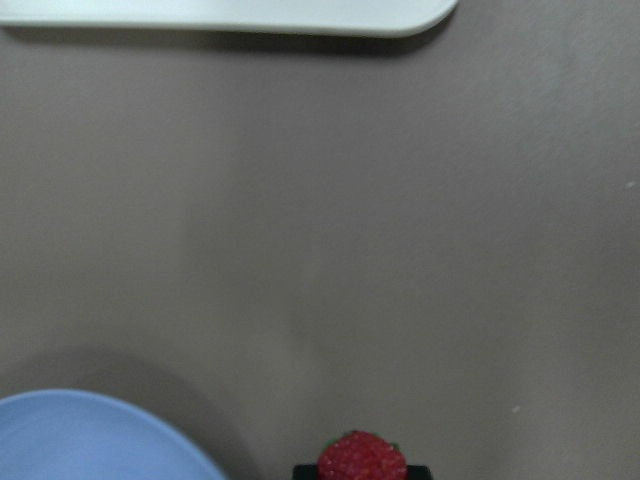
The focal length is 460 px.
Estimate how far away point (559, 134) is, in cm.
21.4
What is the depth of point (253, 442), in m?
0.231
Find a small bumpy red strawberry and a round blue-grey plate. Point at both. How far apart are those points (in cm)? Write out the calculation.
Small bumpy red strawberry: at (362, 458), depth ≈ 14.5 cm
Round blue-grey plate: at (90, 436), depth ≈ 24.8 cm
Offset in the image plane ≈ 14.2 cm
Depth offset = 24.8 − 14.5 = 10.3 cm
Total distance = √(offset in the image plane² + depth offset²) = √(14.2² + 10.3²) = 17.5 cm
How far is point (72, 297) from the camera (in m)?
0.259
